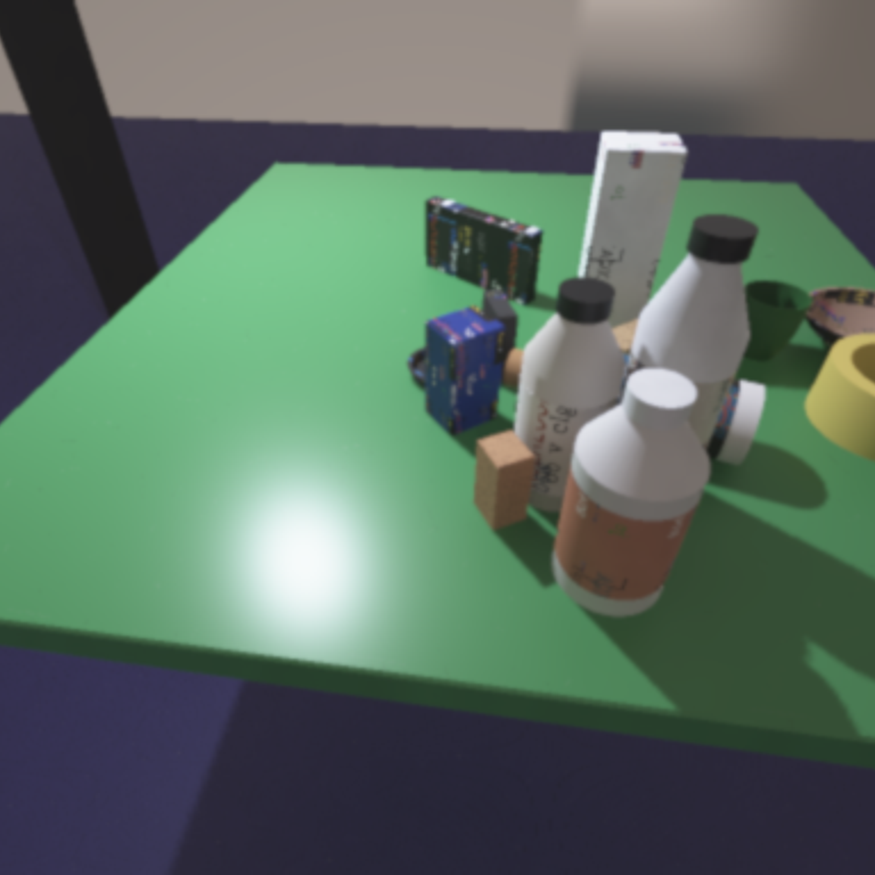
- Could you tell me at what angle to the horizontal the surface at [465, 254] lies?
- 90°
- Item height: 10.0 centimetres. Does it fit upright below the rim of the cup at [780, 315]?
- No
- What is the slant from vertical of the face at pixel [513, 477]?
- 1°
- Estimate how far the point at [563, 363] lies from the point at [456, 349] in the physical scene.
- 9.4 centimetres
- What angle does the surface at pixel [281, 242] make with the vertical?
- 90°
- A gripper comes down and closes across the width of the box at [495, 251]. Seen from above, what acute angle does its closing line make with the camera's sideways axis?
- 48°
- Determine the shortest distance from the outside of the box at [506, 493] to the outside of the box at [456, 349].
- 6.6 centimetres
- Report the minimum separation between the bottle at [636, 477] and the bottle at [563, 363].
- 1.6 centimetres
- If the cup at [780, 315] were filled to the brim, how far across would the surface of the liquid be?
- 4.9 centimetres
